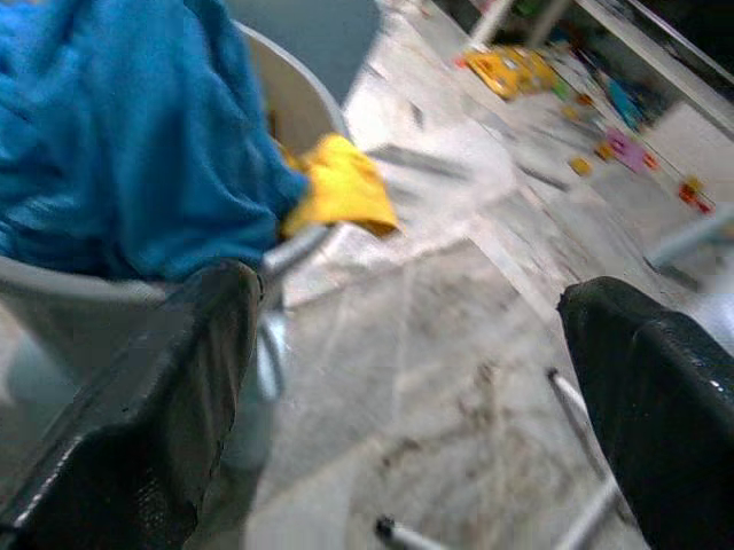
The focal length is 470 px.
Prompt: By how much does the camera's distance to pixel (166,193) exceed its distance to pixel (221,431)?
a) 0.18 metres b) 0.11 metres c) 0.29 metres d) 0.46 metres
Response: a

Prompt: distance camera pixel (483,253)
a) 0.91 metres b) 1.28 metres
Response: b

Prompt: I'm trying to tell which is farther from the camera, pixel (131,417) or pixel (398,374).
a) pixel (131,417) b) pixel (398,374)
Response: b

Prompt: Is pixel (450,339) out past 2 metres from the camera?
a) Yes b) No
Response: b

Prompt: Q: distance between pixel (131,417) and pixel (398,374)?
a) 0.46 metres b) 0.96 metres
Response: b

